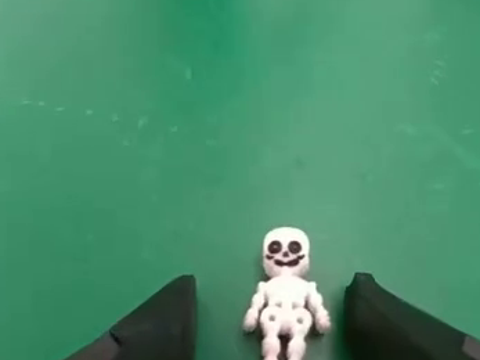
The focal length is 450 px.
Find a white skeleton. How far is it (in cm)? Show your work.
Position in the image: (287, 298)
Opposite edges: (243, 316), (319, 295)
Apparent size = sqrt((319 - 243)**2 + (316 - 295)**2) = 79 px
Actual size ~ 1.8 cm
Distance = focal length * actual size / apparent size = 450 * 1.8 / 79 = 10.3 cm
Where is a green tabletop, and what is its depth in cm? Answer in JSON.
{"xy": [61, 135], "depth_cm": 13.0}
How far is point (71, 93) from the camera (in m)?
0.136
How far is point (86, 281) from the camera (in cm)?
11.2
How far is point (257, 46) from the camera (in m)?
0.148
